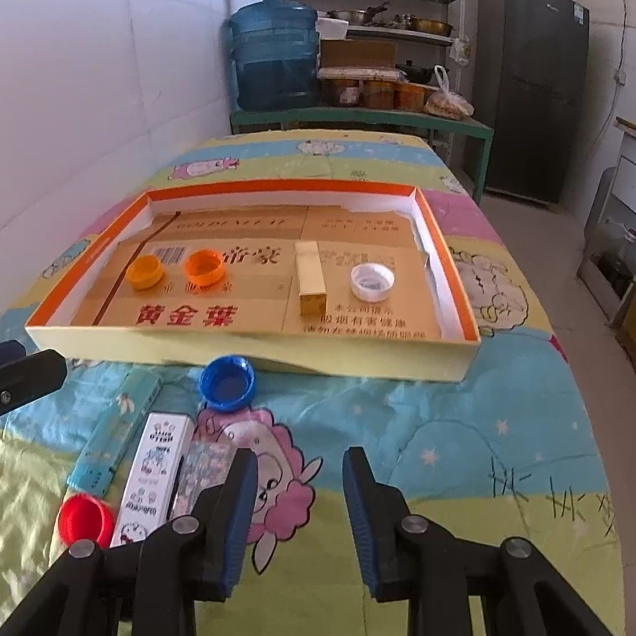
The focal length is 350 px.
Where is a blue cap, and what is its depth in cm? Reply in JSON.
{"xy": [227, 383], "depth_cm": 19.2}
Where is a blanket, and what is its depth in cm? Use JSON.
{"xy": [478, 425], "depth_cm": 17.4}
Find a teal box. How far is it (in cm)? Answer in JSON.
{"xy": [116, 431], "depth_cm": 16.8}
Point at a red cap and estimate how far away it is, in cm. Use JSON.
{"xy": [85, 518], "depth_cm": 13.9}
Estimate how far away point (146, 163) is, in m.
0.491
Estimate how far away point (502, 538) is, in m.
0.132
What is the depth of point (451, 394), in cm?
18.8
